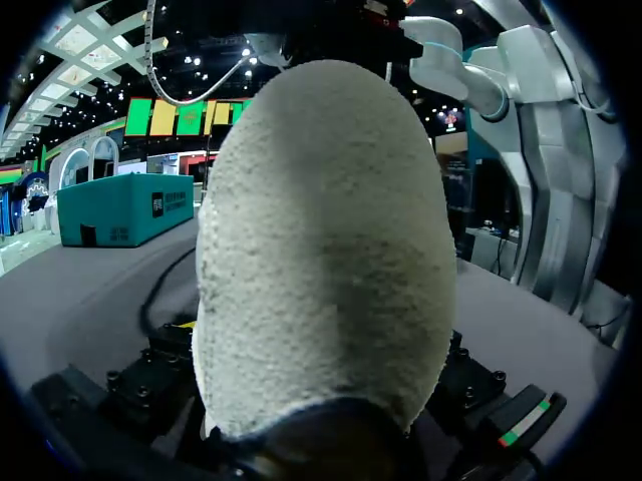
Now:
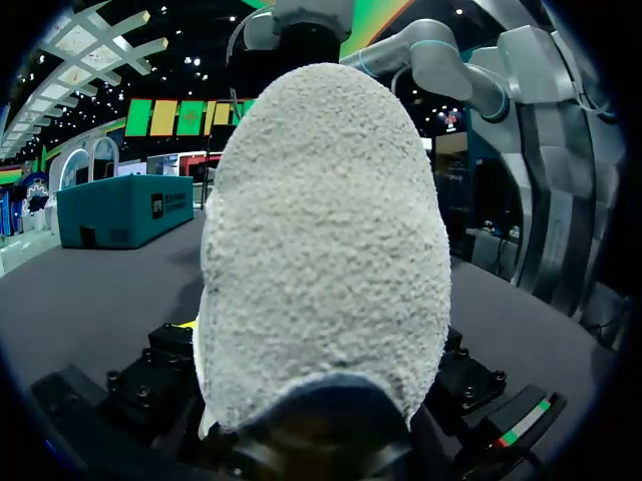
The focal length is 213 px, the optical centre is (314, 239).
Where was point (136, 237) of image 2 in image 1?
[137, 236]
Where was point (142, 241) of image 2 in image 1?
[143, 239]
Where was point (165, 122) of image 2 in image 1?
[164, 122]
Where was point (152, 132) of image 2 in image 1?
[152, 132]
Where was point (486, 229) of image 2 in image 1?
[485, 229]
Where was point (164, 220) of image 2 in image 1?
[164, 219]
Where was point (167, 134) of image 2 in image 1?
[166, 134]
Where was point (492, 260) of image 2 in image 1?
[491, 259]
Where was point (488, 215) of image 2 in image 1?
[487, 215]
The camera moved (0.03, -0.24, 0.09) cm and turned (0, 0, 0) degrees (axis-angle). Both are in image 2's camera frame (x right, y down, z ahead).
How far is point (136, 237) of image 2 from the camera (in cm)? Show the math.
Same point in image 1: (137, 236)
Lens distortion: too large to triangulate
Depth by eye ≈ 29.8 cm
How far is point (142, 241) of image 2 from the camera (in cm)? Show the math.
Same point in image 1: (143, 239)
Lens distortion: too large to triangulate
Depth by eye ≈ 32.0 cm
